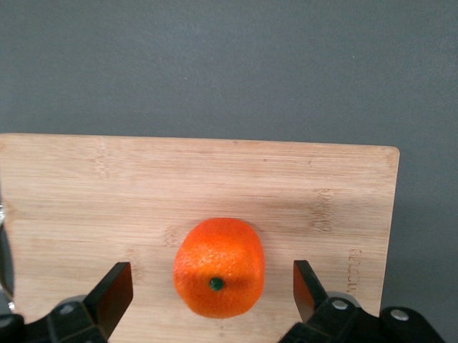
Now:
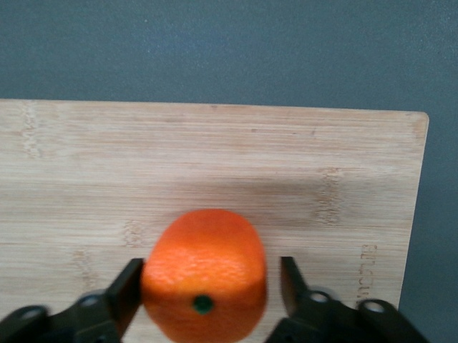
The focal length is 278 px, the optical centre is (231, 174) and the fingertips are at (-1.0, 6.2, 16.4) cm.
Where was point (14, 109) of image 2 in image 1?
[91, 143]
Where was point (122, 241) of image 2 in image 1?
[163, 241]
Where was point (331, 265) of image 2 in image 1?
[325, 265]
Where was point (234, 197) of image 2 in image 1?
[249, 210]
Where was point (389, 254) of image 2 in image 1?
[371, 257]
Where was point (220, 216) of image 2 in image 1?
[231, 223]
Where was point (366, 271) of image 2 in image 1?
[353, 270]
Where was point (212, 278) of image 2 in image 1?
[223, 265]
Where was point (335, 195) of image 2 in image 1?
[327, 210]
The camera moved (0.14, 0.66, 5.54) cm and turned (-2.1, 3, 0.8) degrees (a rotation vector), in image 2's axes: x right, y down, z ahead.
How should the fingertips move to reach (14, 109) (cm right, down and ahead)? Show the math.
Match in image 1: (91, 143)
Lens distortion: small
Without the rotation = (91, 143) rotated by (2.1, -3, -0.8) degrees = (71, 134)
Shift in x = 71 - 14 = 57 px
Pixels from centre = 71 - 231 = -160 px
Depth = (focal length * move right - pixels from centre * move ahead) / shift = (278 * 0.14 - (-160) * 5.54) / 57 = (38.92 - (-886.4)) / 57 = 925.32 / 57 = 16.2 cm
Right of the camera ≈ -12.8 cm
Down from the camera ≈ -3.8 cm
From the fingertips = (right, down, depth) - fingertips = (-12.8, -3.8, 16.2) - (-1.0, 6.2, 16.4) = (-11.8, -10.0, -0.2) cm
Would closing now pinch that exact spot? no
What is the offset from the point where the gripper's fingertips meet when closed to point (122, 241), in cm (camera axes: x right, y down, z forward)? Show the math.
Match in image 1: (163, 241)
Lens distortion: small
Without the rotation = (163, 241) rotated by (2.1, -3, -0.8) degrees = (149, 232)
Shift in x = 149 - 122 = 27 px
Pixels from centre = 149 - 231 = -82 px
Depth = (focal length * move right - pixels from centre * move ahead) / shift = (278 * 0.14 - (-82) * 5.54) / 27 = (38.92 - (-454.28)) / 27 = 493.2 / 27 = 18.3 cm
Right of the camera = (x - centre x) * depth / focal length = (122 - 231) * 18.3 / 278 = -7.2 cm
Down from the camera = (y - centre y) * depth / focal length = (241 - 174) * 18.3 / 278 = 4.4 cm
From the fingertips = (right, down, depth) - fingertips = (-7.2, 4.4, 18.3) - (-1.0, 6.2, 16.4) = (-6.2, -1.8, 1.9) cm
Would closing now pinch that exact spot? no
